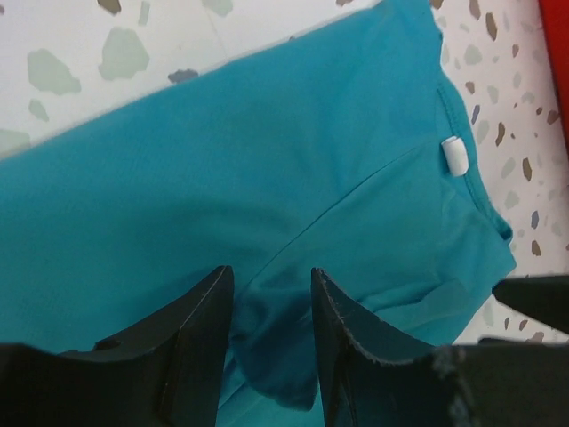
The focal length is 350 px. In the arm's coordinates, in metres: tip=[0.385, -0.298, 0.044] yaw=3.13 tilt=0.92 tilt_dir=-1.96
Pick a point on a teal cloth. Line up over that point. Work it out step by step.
Teal cloth: at (293, 160)
Going straight down, the gripper lands at: (259, 268)
Error right in the image ≈ 0.016 m
Error up in the image ≈ 0.050 m
Image right, in the arm's axes = (cos(yaw), sin(yaw)) = (cos(3.13), sin(3.13)) = (-1.000, 0.012)
Image up, in the arm's axes = (-sin(yaw), cos(yaw)) = (-0.012, -1.000)
Move = error right × image right + error up × image up = 0.016 × (-1.000, 0.012) + 0.050 × (-0.012, -1.000) = (-0.017, -0.050) m
New position = tip + move = (0.385, -0.298) + (-0.017, -0.050) = (0.368, -0.348) m
Length of the move = √((-0.017)² + (-0.050)²) = 0.053 m
Lined up before the move (within 0.02 m)? 0.053 ≥ 0.02, so no
